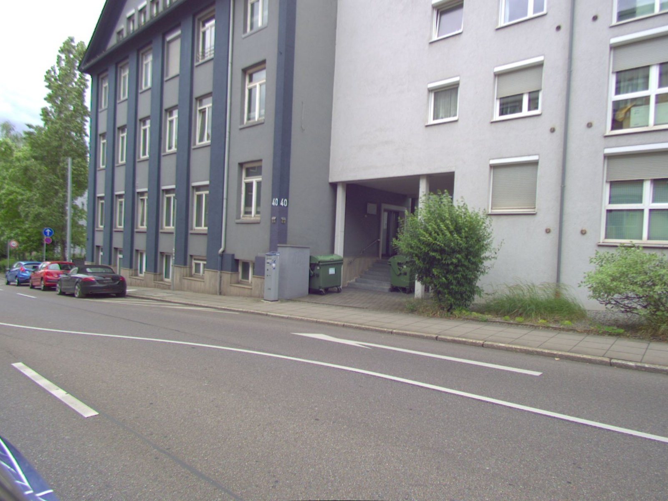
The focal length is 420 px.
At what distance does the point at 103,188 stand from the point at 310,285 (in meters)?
18.2

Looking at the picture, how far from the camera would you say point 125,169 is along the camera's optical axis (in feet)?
79.0

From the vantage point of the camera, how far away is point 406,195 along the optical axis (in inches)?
832

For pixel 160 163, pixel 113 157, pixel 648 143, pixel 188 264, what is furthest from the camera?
pixel 113 157

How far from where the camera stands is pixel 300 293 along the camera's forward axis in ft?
49.4

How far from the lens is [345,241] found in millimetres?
17992

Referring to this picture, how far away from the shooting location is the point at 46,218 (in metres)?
36.4

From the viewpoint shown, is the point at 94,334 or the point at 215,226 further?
the point at 215,226

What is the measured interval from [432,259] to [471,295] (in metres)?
1.34

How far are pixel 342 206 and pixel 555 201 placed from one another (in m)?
8.00

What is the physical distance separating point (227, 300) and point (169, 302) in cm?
223

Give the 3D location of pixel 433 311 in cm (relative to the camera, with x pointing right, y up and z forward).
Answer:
(261, -155, 1089)

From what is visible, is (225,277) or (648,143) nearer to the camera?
(648,143)

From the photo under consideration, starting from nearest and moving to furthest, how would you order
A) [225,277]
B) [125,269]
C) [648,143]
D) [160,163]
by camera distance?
[648,143] → [225,277] → [160,163] → [125,269]

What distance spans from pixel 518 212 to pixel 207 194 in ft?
42.8

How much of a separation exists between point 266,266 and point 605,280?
9903mm

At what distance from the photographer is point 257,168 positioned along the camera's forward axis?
1869 cm

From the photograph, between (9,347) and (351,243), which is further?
(351,243)

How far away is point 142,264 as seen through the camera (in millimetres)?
23544

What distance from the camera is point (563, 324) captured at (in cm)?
937

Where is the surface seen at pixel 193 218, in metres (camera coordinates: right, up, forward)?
(-6.51, 1.44, 19.47)

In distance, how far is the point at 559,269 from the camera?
11.2 metres

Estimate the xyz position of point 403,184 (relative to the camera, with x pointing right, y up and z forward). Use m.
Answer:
(2.95, 2.72, 17.53)
